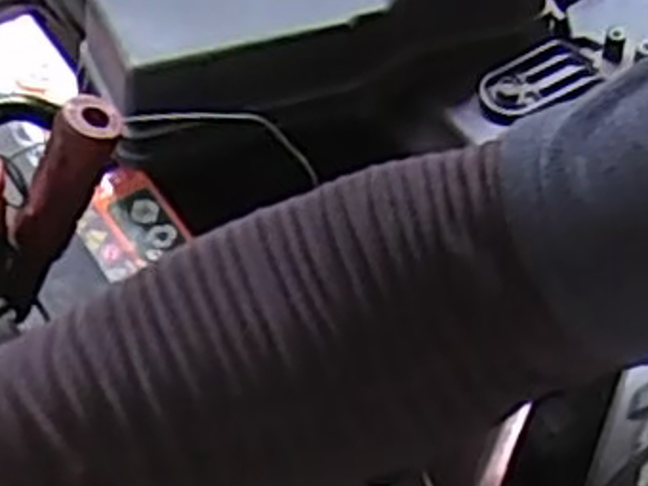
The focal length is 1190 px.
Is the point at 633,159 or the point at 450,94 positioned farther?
the point at 450,94

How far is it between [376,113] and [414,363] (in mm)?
236

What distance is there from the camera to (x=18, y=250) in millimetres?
450

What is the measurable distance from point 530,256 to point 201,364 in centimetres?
9.6

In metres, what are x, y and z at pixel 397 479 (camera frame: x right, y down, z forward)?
(0.023, 0.073, 0.371)

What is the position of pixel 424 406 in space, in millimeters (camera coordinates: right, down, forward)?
(30, 48, 352)

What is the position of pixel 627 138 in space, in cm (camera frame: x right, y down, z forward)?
(8.2, -2.8, 31.7)

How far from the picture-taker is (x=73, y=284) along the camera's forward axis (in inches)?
20.07

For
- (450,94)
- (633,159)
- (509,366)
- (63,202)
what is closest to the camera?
(633,159)

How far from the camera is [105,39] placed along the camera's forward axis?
0.53 meters

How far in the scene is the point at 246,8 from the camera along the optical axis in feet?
1.73

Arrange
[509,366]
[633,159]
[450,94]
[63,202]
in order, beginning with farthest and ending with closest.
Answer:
[450,94] > [63,202] > [509,366] > [633,159]

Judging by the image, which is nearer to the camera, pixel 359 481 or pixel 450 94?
pixel 359 481

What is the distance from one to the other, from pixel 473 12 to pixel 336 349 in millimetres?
265

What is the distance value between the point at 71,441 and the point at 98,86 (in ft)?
0.81

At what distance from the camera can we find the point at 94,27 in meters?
0.55

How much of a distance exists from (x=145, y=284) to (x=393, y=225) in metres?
0.07

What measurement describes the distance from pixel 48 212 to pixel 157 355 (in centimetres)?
12.9

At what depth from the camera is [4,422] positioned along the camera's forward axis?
32.1 cm

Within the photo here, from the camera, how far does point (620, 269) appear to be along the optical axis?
1.040ft

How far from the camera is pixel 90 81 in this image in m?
0.55

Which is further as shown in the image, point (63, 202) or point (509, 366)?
point (63, 202)

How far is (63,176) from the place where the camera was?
1.404 ft
